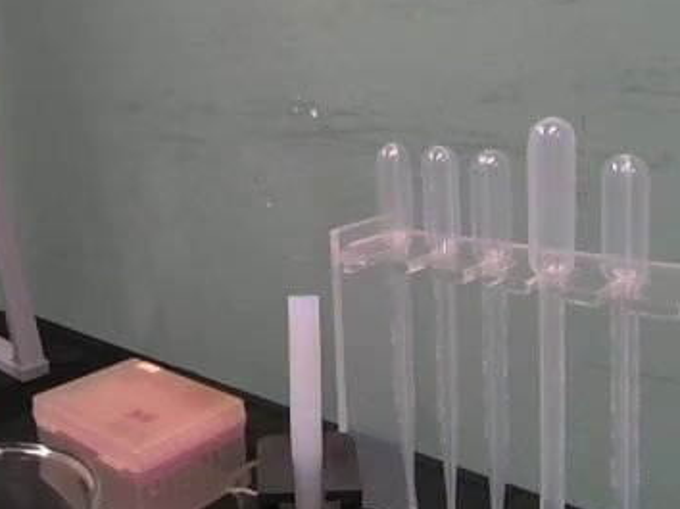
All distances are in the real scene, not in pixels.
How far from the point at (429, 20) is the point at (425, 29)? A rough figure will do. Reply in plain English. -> I'd say 1 centimetre.
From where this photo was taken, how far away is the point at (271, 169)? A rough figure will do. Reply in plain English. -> It's roughly 90 centimetres from the lens.
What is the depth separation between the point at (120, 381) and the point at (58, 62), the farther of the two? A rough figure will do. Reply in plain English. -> I'd say 64 centimetres.
